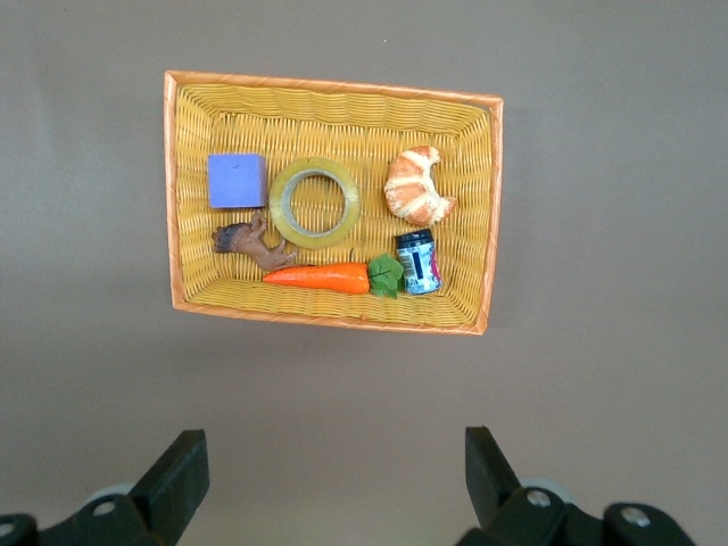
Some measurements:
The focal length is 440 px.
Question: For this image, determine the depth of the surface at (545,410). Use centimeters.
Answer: 62.5 cm

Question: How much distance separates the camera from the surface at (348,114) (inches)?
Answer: 21.4 in

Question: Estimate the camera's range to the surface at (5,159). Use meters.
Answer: 0.580 m

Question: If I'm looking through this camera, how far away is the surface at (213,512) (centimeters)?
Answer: 65.7 cm

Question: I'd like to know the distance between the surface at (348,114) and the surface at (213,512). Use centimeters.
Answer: 60.5 cm

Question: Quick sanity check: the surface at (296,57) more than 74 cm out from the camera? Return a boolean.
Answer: false

